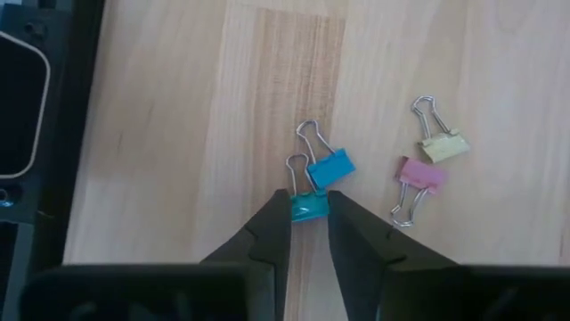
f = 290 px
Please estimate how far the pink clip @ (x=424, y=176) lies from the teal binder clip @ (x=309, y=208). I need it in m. 0.040
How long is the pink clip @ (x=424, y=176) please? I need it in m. 0.015
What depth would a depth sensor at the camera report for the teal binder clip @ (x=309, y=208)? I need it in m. 0.090
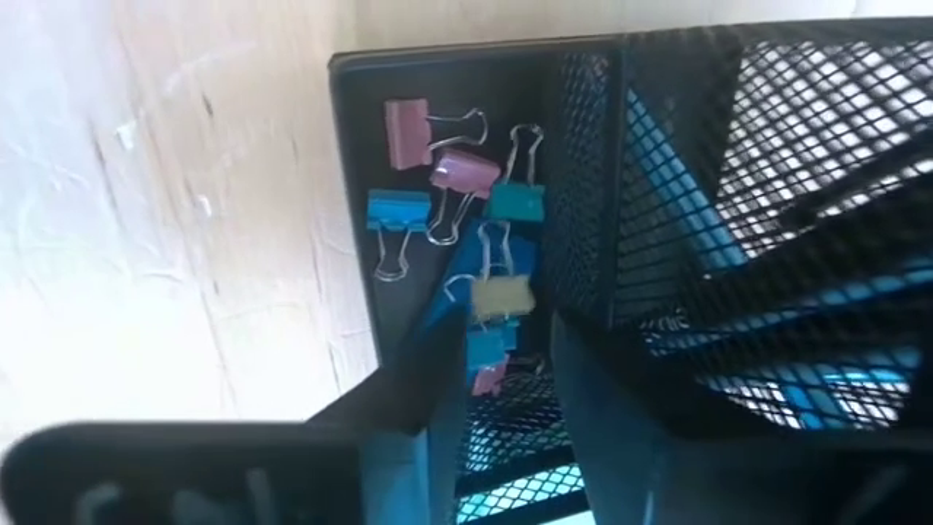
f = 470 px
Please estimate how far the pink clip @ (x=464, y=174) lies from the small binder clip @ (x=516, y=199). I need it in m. 0.015
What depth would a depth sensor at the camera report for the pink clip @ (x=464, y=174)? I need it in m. 0.114
